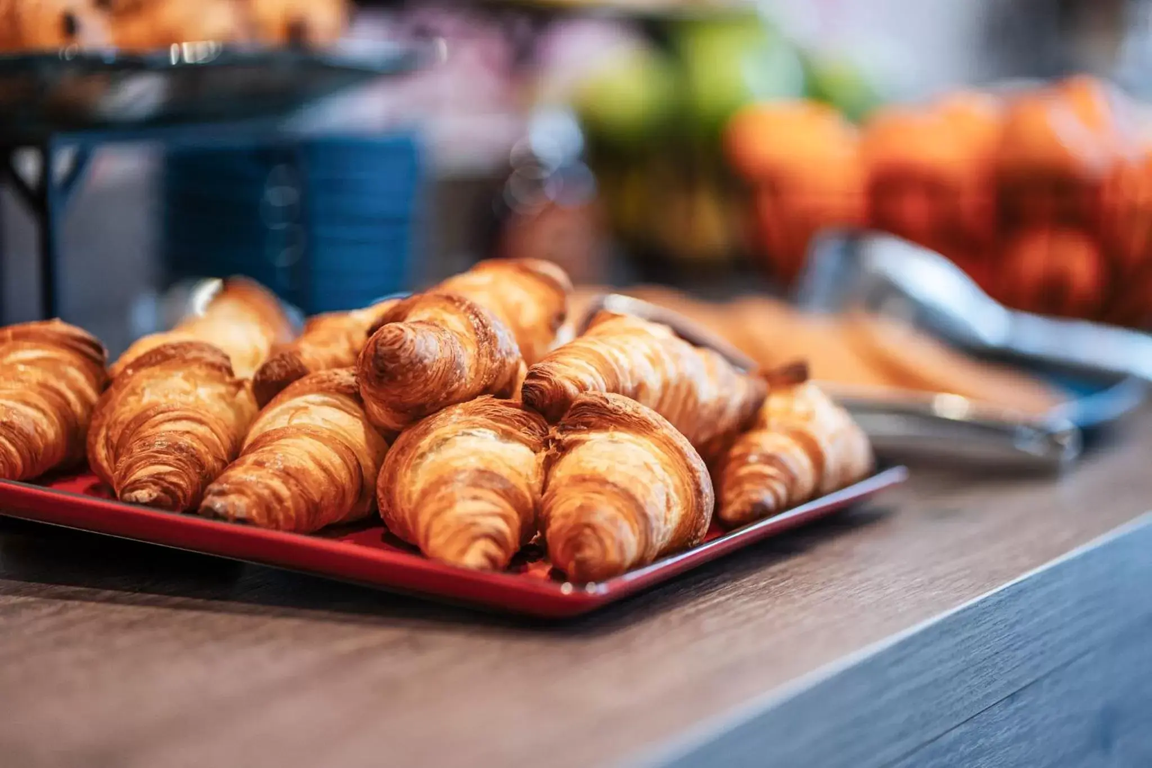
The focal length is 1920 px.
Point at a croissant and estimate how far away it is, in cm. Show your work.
Pixel: (648, 378)
Opposite edges: (532, 366), (763, 401)
Size in pixels = √((763 − 532)² + (401 − 366)²) = 234 px
Actual size ≈ 9.0 cm
Depth = focal length × actual size ÷ size in pixels = 1920 × 9.0 ÷ 234 = 73.8 cm
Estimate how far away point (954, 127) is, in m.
1.186
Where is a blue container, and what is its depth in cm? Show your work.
Pixel: (295, 214)
Opposite edges: (163, 210), (417, 221)
Size in pixels = √((417 − 163)² + (221 − 210)²) = 254 px
Actual size ≈ 15.5 cm
Depth = focal length × actual size ÷ size in pixels = 1920 × 15.5 ÷ 254 = 117.2 cm
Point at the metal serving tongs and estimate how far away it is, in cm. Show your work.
Pixel: (902, 408)
Opposite edges: (588, 308), (1071, 459)
Size in pixels = √((1071 − 588)² + (459 − 308)²) = 506 px
Actual size ≈ 23.9 cm
Depth = focal length × actual size ÷ size in pixels = 1920 × 23.9 ÷ 506 = 90.7 cm
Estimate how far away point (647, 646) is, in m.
0.676
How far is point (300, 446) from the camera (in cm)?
70.5
